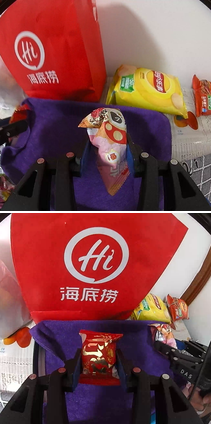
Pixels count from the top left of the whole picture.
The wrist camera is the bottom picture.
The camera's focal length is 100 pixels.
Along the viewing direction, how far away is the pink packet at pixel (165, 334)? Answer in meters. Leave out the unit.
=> 0.166
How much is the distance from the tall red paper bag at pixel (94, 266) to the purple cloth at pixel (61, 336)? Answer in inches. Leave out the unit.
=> 5.4
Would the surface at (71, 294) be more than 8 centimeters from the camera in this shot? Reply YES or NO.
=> YES.
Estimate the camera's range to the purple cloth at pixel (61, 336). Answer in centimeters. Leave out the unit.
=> 17.8
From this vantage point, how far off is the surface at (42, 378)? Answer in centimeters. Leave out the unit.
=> 5.9
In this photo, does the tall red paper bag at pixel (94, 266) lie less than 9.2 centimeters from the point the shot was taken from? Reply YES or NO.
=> NO.
